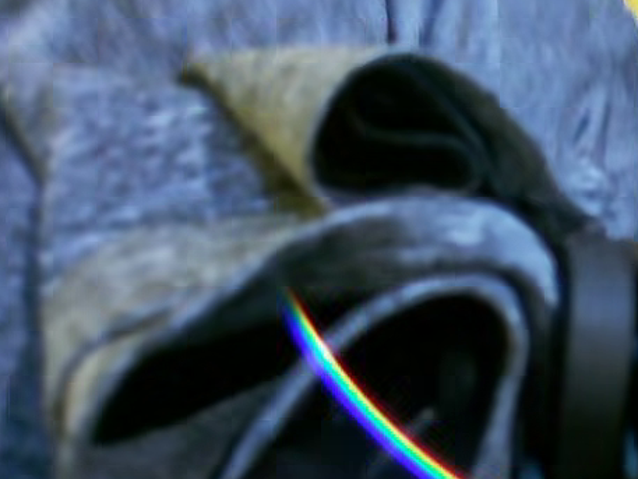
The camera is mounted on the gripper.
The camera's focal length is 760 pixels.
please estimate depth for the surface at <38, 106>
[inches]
6.4 in
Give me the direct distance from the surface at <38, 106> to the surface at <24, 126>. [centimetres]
0.5 cm
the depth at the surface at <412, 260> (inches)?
3.9 in
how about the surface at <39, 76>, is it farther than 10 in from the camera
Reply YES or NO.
NO
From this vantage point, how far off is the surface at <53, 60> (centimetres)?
18.1 cm
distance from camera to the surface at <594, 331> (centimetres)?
9.0 cm
